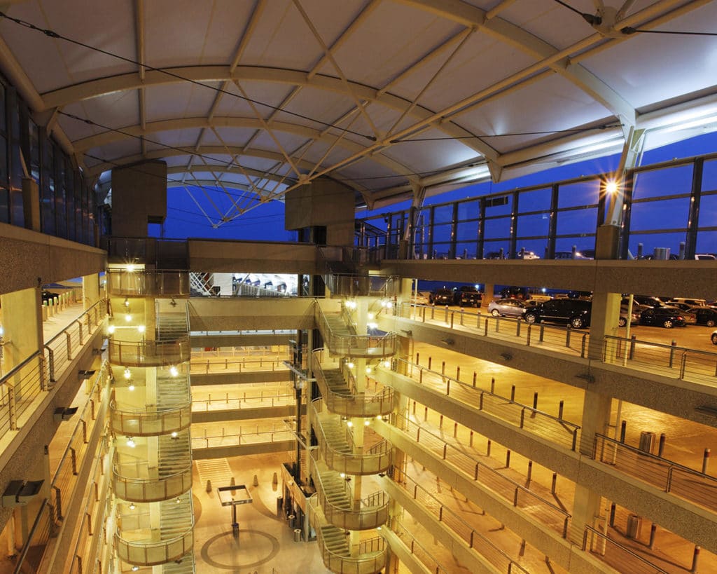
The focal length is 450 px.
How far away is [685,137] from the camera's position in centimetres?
1052

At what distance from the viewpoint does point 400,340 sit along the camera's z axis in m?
16.5

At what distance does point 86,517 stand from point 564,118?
14724mm

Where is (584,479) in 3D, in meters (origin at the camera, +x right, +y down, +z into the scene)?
(4.63, 3.94, 9.23)

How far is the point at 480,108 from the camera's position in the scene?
12312 mm

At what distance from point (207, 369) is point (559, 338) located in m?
16.1

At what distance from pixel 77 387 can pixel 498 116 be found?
12.1 metres

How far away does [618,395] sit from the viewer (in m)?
8.66

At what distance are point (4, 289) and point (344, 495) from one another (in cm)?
1277

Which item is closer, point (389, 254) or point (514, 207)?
point (514, 207)

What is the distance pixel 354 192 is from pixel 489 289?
453 inches

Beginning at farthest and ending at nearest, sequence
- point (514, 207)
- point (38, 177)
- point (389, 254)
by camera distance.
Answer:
point (389, 254)
point (514, 207)
point (38, 177)

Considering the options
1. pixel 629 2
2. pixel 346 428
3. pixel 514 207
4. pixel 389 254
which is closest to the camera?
pixel 629 2

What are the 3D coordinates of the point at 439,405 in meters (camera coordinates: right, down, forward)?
(2.44, 3.57, 13.57)

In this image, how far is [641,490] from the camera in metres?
8.15

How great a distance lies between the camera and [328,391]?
14531mm

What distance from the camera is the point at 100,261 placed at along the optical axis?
14164mm

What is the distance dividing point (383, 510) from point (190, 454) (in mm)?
6152

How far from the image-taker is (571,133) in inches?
490

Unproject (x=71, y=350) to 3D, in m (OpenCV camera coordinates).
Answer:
(-5.70, 1.25, 8.92)

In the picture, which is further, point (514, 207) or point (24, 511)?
point (514, 207)

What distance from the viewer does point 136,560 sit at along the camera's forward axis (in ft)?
39.9

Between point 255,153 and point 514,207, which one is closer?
point 514,207
